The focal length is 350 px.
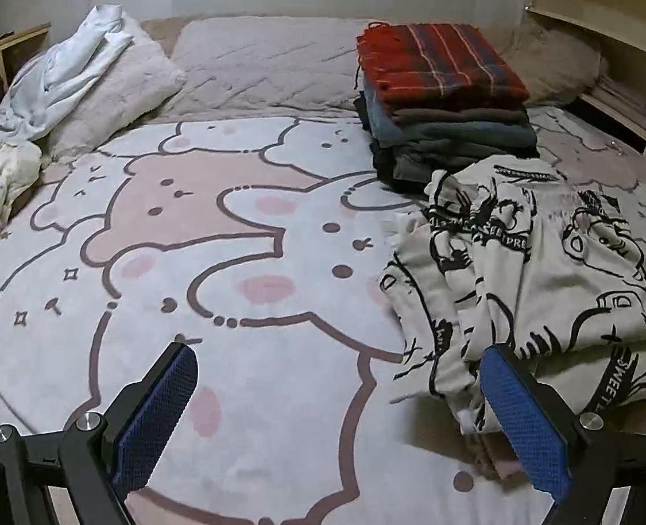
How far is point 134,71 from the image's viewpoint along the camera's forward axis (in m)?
0.661

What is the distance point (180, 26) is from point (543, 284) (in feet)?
3.803

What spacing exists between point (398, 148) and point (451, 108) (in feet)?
0.342

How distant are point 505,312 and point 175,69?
0.874m

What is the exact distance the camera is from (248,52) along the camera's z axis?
30.35 inches

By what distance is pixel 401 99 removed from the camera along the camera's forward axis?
469 mm

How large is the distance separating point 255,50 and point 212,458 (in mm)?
876

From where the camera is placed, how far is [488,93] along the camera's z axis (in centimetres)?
45.6

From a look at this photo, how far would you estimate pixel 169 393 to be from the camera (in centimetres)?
9.1

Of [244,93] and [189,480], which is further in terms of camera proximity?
[244,93]

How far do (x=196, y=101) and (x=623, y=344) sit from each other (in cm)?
90.1

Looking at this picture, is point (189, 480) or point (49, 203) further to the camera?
point (49, 203)

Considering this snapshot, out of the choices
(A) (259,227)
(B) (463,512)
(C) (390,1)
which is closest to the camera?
(B) (463,512)

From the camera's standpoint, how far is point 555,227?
263mm

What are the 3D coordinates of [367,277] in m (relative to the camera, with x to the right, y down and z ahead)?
(0.052, 0.018, 0.408)

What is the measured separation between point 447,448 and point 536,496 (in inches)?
3.63

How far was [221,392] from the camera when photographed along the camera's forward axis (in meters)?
0.294

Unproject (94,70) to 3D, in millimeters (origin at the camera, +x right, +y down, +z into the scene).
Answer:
(-528, -423, 593)

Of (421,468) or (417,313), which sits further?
(417,313)

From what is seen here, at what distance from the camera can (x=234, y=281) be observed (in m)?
0.399

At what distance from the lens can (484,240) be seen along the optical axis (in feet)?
0.851

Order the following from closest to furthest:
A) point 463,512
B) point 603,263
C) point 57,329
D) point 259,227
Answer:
1. point 463,512
2. point 603,263
3. point 57,329
4. point 259,227

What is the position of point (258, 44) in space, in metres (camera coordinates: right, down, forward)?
(-0.173, -0.559, 0.780)
